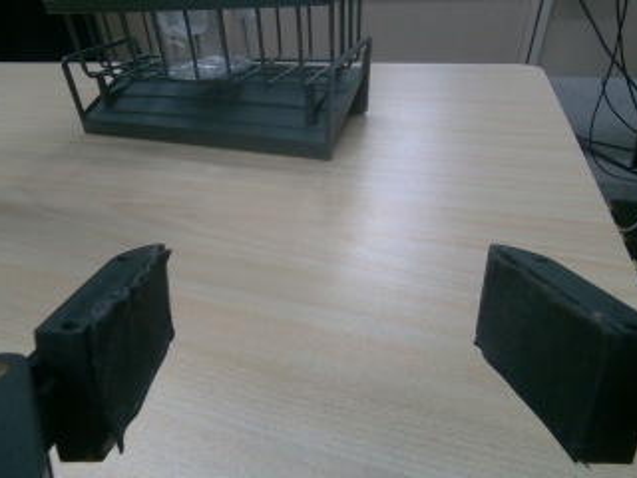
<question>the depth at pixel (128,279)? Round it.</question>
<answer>8 cm</answer>
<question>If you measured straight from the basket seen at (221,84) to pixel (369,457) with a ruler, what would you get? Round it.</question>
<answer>31 cm</answer>
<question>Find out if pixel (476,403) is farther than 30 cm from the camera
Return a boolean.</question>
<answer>false</answer>
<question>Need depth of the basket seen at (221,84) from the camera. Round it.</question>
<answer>35 cm</answer>
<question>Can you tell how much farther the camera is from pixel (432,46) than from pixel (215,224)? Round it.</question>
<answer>136 cm</answer>
